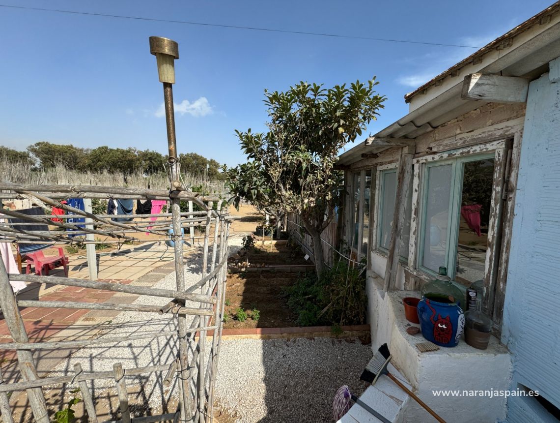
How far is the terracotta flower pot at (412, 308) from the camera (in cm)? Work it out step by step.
Edge pixels: (411, 297), (411, 322)
Physical size ≈ 28.3 cm
Size in the image = 322 - 297 = 25 px
Focal length ≈ 240 px
Depth = focal length × physical size / size in the image = 240 × 28.3 / 25 = 271.7 cm
